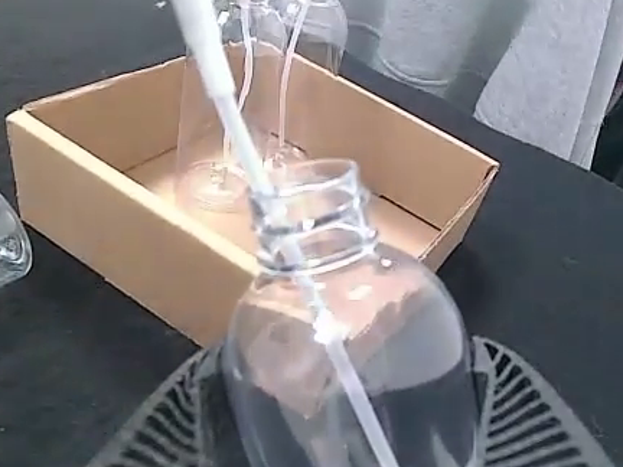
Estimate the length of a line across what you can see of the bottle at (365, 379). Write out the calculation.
Actual span ≈ 4.6 cm
Edge pixels: (225, 379), (473, 379)
Span in the image = 473 − 225 = 248 px
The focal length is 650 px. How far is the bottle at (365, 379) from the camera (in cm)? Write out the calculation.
Distance from the camera = focal length × actual span / span in the image = 650 × 4.6 / 248 = 12.1 cm
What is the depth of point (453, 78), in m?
0.68
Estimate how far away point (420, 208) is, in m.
0.33
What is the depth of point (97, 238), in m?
0.25
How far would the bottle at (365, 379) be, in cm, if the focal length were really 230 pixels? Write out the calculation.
Distance from the camera = focal length × actual span / span in the image = 230 × 4.6 / 248 = 4.3 cm
